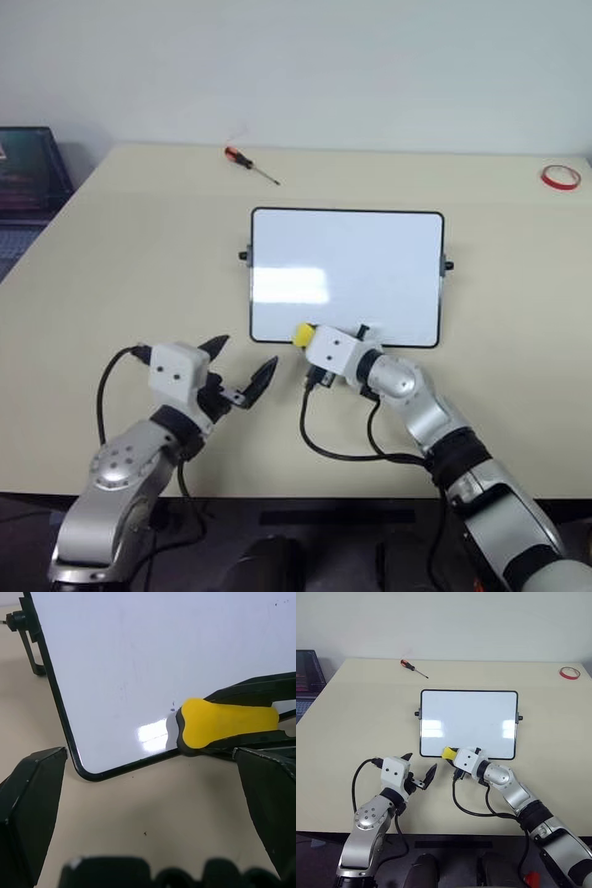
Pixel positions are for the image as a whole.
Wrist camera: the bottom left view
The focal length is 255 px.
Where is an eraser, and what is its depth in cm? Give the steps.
Position in the image: (224, 723)
Opposite edges: (178, 727), (277, 727)
Size in the image = 277 - 178 = 99 px
Actual size ≈ 6.7 cm
Distance from the camera = focal length * actual size / size in the image = 255 * 6.7 / 99 = 17.3 cm
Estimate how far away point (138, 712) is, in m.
0.179
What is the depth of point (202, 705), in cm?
16.9
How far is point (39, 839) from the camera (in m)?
0.073
